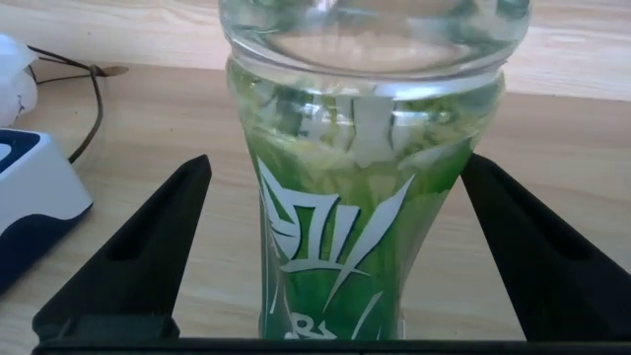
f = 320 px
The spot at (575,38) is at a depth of 38 cm.
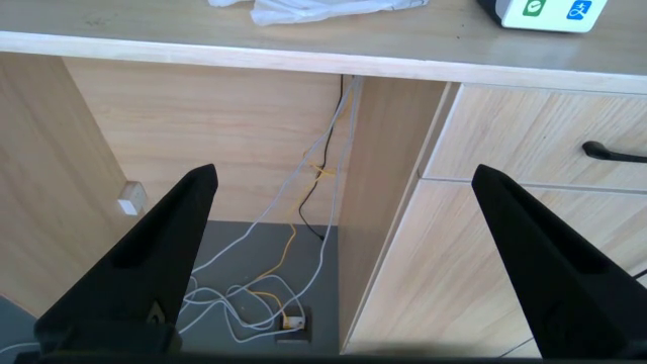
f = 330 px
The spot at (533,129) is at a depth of 33 cm.
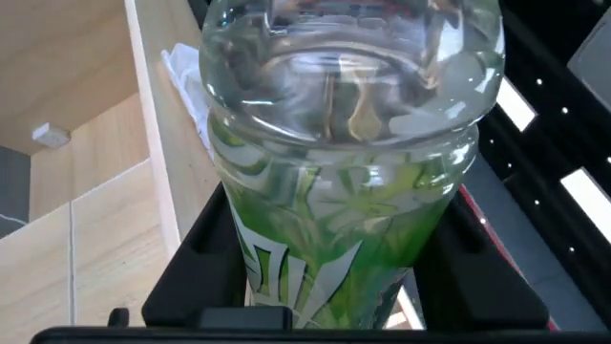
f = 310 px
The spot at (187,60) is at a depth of 51 cm.
